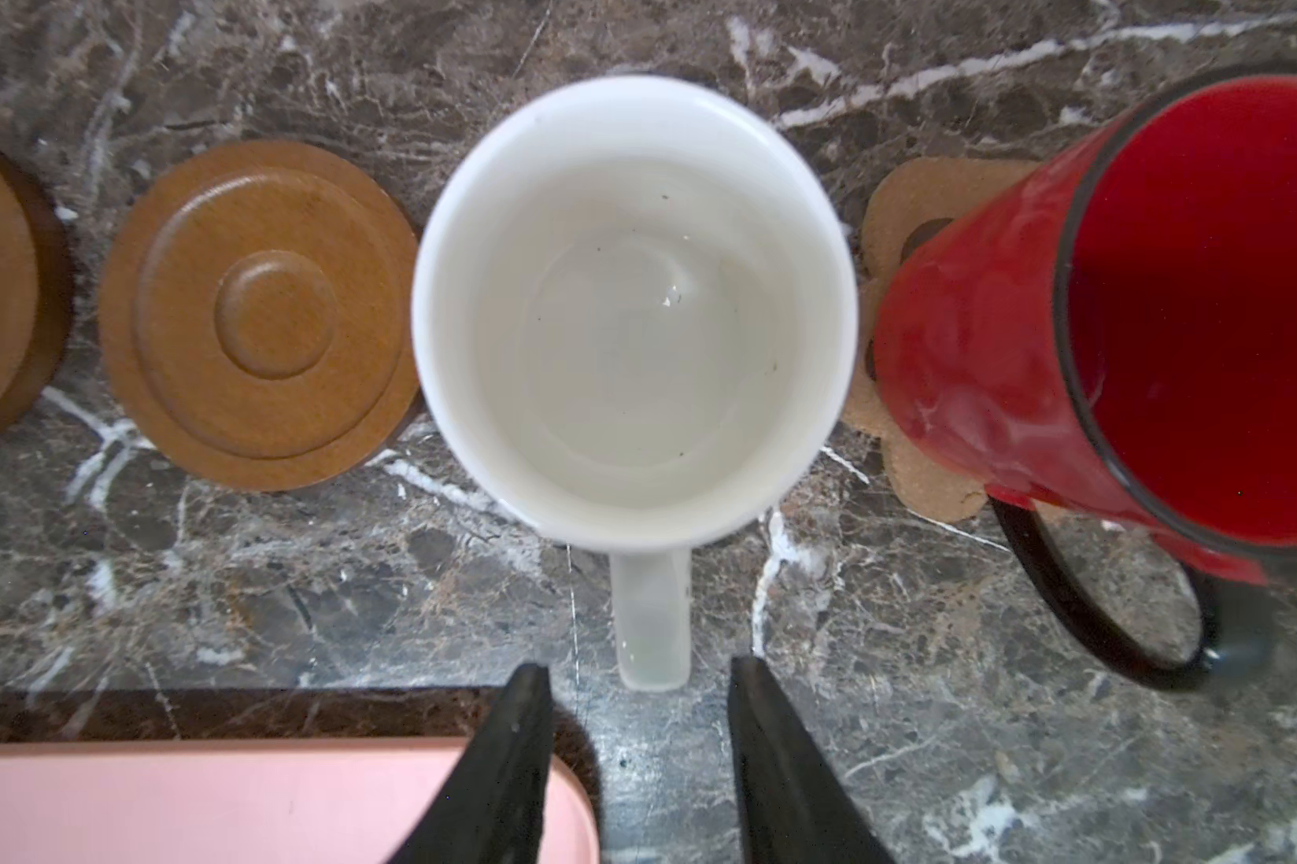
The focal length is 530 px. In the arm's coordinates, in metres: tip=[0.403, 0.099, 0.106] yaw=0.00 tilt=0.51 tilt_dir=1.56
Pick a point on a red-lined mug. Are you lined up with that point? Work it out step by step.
Red-lined mug: pixel (1137, 337)
Where the gripper would land: (635, 658)
Offset right in the picture ≈ 0.157 m
Offset up in the picture ≈ 0.067 m
Picture right, in the arm's axes = (cos(yaw), sin(yaw)) = (cos(0.00), sin(0.00)) = (1.000, 0.000)
Picture up, in the arm's axes = (-sin(yaw), cos(yaw)) = (0.000, 1.000)
Move = offset right × picture right + offset up × picture up = 0.157 × (1.000, 0.000) + 0.067 × (0.000, 1.000) = (0.157, 0.067) m
Target = tip + move = (0.403, 0.099) + (0.157, 0.067) = (0.560, 0.166) m
Distance to move = √(0.157² + 0.067²) = 0.171 m
Lined up (within 0.02 m)? 0.171 ≥ 0.02, so no
